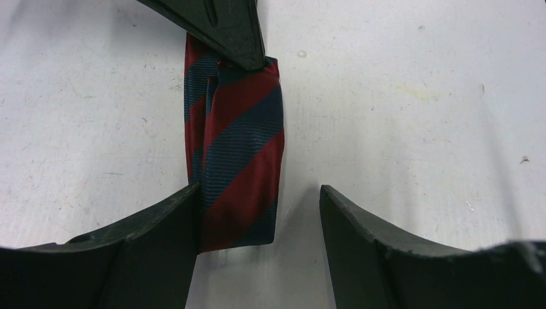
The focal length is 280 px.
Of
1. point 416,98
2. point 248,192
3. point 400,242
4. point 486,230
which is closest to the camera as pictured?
point 400,242

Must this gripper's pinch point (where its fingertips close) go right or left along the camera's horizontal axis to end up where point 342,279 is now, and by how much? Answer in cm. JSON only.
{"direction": "right", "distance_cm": 3.1}

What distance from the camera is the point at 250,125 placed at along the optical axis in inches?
5.25

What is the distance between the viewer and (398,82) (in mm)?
179

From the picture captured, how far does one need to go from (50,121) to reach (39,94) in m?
0.02

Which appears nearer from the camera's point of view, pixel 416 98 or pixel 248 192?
pixel 248 192

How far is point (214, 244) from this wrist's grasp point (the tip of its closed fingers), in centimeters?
3.8

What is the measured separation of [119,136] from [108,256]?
0.394 ft

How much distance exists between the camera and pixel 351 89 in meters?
0.18

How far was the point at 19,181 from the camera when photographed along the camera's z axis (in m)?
0.15

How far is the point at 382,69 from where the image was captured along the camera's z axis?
0.596ft

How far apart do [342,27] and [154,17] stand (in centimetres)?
12.8

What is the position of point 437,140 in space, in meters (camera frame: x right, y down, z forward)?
(0.101, -0.011, 0.169)

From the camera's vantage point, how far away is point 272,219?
0.427 feet

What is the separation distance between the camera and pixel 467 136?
170 mm

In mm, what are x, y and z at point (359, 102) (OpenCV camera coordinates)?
(55, -35, 175)

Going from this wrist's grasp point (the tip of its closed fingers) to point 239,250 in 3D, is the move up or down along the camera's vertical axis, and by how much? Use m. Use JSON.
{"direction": "down", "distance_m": 0.032}

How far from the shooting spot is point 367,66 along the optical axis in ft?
0.60

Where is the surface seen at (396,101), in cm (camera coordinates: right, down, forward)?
(7.9, -3.6, 17.5)

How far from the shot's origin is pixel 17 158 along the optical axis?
0.521 ft

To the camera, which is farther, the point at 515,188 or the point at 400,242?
the point at 515,188

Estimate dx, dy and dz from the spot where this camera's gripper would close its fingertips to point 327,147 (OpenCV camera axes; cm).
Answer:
(3.8, -2.3, 1.6)

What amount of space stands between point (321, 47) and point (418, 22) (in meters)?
0.07

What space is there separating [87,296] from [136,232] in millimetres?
23

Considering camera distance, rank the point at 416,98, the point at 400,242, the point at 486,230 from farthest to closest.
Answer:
the point at 416,98 → the point at 486,230 → the point at 400,242

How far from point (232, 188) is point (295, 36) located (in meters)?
0.12

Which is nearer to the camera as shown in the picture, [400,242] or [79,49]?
[400,242]
